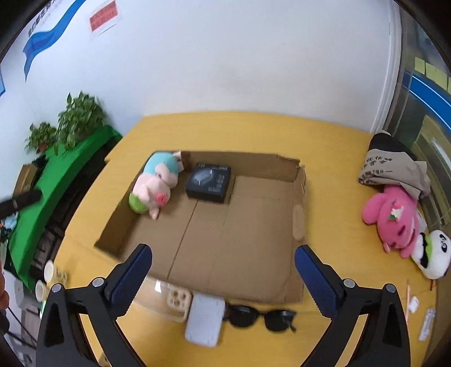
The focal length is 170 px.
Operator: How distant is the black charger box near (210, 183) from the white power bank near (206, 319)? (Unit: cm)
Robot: 32.2 centimeters.
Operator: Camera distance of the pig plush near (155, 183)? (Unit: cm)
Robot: 41.6 centimeters.
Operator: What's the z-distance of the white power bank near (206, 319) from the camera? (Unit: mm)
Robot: 269 millimeters.
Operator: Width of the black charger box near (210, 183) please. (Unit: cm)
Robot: 11.2 centimeters.
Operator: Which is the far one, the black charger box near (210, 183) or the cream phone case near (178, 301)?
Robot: The black charger box.
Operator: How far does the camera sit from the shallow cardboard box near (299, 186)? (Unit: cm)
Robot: 40.4 centimeters.
